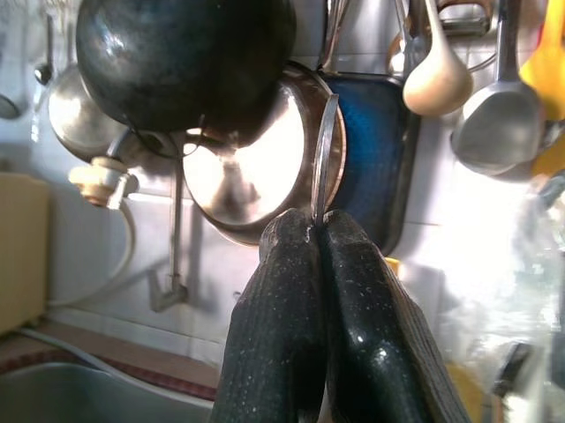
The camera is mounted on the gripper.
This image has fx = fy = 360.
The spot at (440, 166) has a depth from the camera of 488 millimeters.
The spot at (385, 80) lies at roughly 466 millimeters from the camera.
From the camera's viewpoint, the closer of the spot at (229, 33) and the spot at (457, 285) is the spot at (229, 33).
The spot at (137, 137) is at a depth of 470 millimeters.
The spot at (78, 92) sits 513 millimeters from the camera.
